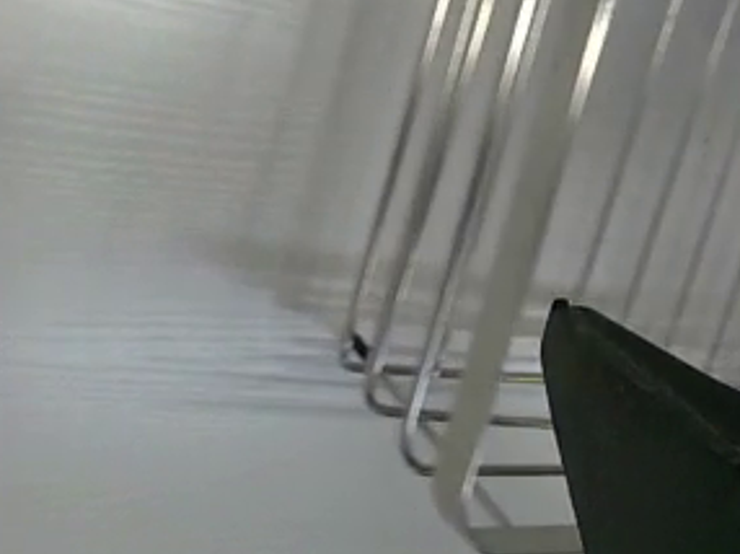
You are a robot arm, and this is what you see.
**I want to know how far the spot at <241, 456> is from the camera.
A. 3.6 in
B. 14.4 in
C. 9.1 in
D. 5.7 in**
B.

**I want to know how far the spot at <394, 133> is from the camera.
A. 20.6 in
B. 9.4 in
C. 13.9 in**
C.

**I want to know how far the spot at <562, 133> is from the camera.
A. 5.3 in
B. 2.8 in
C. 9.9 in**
C.

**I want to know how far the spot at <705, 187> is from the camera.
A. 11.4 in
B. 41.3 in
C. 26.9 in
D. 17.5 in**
D.

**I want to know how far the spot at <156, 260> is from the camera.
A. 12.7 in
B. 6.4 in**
A.

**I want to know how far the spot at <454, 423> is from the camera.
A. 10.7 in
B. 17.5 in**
A.

